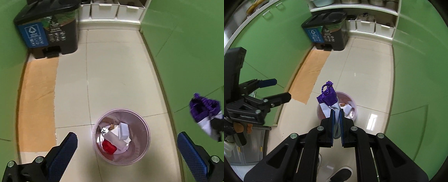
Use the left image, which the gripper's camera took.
depth to the small pink waste bin near (x=136, y=147) (millimeters) = 480
pixel (x=56, y=139) camera range (millimeters) = 552
pixel (x=73, y=44) camera distance (millimeters) = 747
camera distance difference the black pedal bin near (x=48, y=24) vs pixel (x=204, y=152) (millimeters) = 464
